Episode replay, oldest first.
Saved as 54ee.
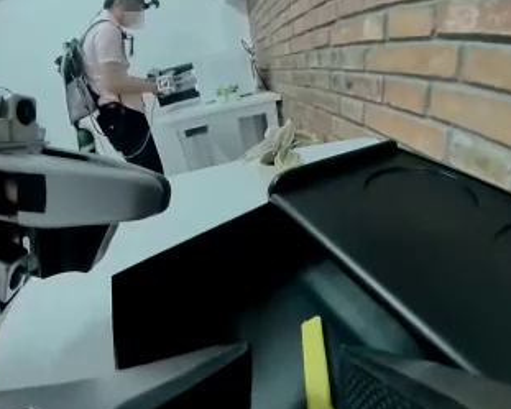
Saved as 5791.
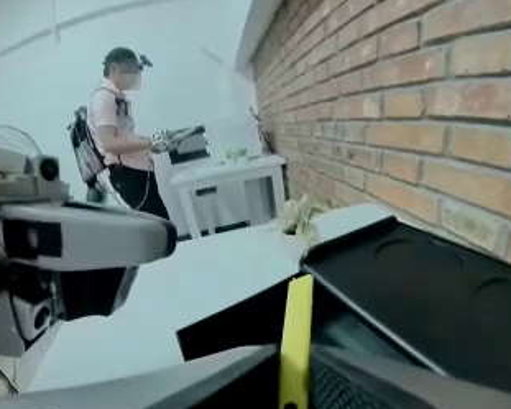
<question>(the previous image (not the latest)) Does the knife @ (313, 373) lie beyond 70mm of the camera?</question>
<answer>yes</answer>
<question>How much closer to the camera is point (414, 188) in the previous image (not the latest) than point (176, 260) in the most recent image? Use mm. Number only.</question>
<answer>297</answer>
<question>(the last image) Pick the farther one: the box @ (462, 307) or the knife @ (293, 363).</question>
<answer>box</answer>
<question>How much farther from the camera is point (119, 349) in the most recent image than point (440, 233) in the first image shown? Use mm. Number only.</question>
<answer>145</answer>
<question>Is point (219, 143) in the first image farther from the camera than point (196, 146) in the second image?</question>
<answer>yes</answer>
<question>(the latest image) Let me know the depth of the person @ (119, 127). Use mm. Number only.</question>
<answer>1214</answer>
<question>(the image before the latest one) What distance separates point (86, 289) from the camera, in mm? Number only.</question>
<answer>252</answer>
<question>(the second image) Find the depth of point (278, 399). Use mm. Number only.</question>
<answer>90</answer>
